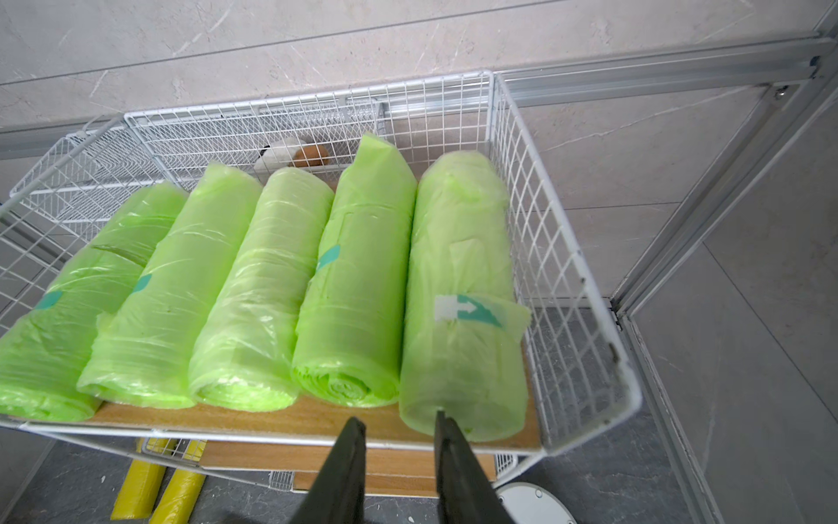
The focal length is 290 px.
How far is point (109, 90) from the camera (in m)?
0.367
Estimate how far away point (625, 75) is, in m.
0.305
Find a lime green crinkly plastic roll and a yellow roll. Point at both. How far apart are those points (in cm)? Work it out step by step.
Lime green crinkly plastic roll: at (347, 353), depth ≈ 11.4 cm
Yellow roll: at (176, 506), depth ≈ 45.0 cm
Gap in the image plane ≈ 45.6 cm
Depth gap = 45.0 − 11.4 = 33.6 cm
Distance = √(gap in the image plane² + depth gap²) = √(45.6² + 33.6²) = 56.6 cm
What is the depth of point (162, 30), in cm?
31.6
